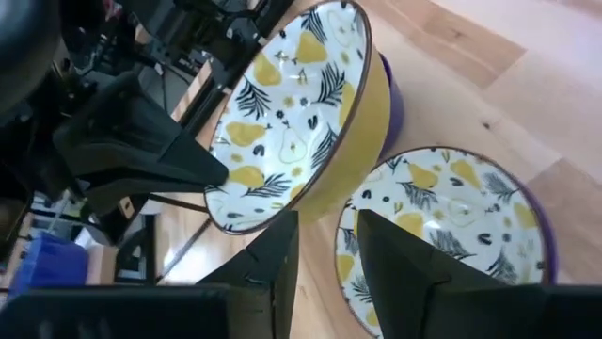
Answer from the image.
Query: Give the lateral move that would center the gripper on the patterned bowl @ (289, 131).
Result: Left by 1.9 centimetres.
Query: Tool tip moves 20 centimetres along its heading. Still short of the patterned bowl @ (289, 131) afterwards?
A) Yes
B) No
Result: B) No
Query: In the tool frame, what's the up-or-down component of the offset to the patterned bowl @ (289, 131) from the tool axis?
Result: Up by 1.5 centimetres.
